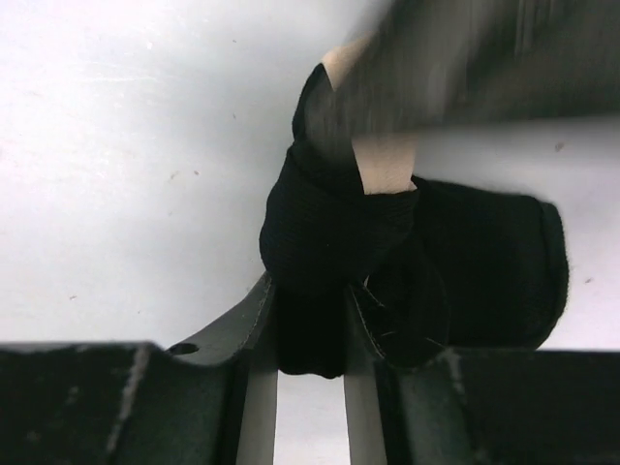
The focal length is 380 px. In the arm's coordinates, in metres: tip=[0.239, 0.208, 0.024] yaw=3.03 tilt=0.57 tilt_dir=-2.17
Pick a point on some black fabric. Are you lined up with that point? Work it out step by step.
Black fabric: at (466, 265)
Spot straight below the gripper: (311, 277)
Gap right in the image ≈ 0.073 m
Gap up in the image ≈ -0.007 m (measured parallel to the ground, though from here the point appears above the landing spot)
Image right, in the arm's axes = (cos(yaw), sin(yaw)) = (cos(3.03), sin(3.03)) = (-0.994, 0.111)
Image up, in the arm's axes = (-sin(yaw), cos(yaw)) = (-0.111, -0.994)
Move = gap right × image right + gap up × image up = 0.073 × (-0.994, 0.111) + (-0.007) × (-0.111, -0.994) = (-0.072, 0.015) m
New position = tip + move = (0.239, 0.208) + (-0.072, 0.015) = (0.167, 0.223) m
Distance to move = √((-0.072)² + 0.015²) = 0.074 m
Lined up (within 0.02 m)? 0.074 ≥ 0.02, so no
